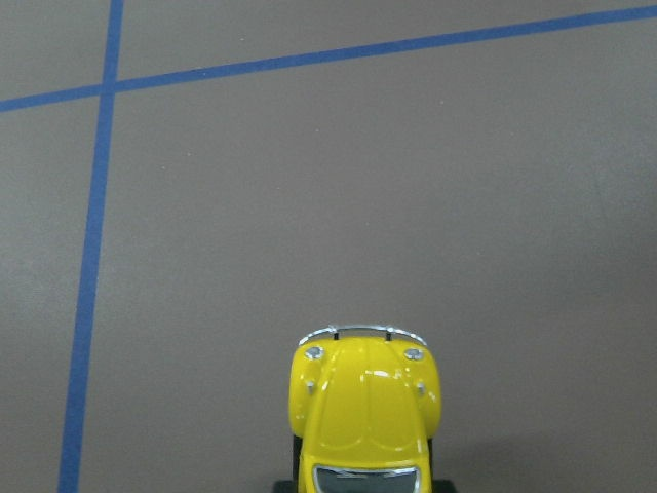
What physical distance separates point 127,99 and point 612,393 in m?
0.322

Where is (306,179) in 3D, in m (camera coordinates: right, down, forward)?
(-0.013, -0.040, 0.277)

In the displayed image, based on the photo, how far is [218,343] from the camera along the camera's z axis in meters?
0.243

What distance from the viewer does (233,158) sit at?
0.286 m

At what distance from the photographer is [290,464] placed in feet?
0.722

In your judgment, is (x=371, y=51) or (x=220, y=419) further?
(x=371, y=51)

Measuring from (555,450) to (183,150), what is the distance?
254mm

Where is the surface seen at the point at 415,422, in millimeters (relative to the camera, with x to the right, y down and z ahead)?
(24, 48, 131)

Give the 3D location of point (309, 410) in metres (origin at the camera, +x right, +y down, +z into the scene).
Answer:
(-0.006, 0.047, 0.139)

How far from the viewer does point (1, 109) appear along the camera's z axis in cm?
31.3

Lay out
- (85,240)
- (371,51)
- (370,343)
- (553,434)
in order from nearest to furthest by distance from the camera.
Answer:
(370,343), (553,434), (85,240), (371,51)

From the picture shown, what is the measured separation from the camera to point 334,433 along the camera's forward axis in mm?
130

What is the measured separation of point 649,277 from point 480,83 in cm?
14.6

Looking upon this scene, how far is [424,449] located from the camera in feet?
0.426

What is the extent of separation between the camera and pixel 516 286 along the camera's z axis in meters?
0.245

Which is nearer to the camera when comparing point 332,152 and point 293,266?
point 293,266

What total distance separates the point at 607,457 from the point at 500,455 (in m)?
0.047

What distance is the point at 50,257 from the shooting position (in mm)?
268

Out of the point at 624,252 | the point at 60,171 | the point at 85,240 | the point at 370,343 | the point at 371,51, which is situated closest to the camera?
the point at 370,343

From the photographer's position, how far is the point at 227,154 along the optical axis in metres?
0.287

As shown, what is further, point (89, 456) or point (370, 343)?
point (89, 456)

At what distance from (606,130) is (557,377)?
0.148 meters

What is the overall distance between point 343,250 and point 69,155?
18.2 centimetres
